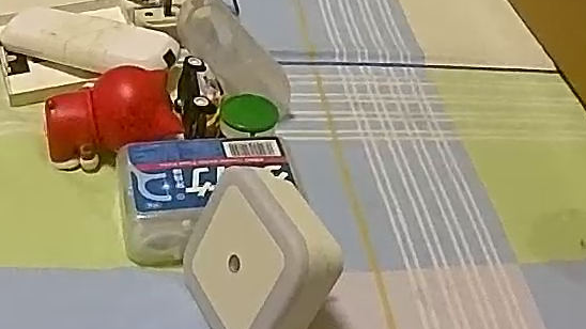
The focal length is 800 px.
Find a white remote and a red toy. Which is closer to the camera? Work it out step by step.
White remote: at (50, 35), depth: about 45.9 cm
Red toy: at (127, 108), depth: about 39.0 cm
Comparison: 39.0 < 45.9
Closer to the camera: red toy
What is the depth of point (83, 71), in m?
0.458
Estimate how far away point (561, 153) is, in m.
0.454
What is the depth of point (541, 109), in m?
0.486
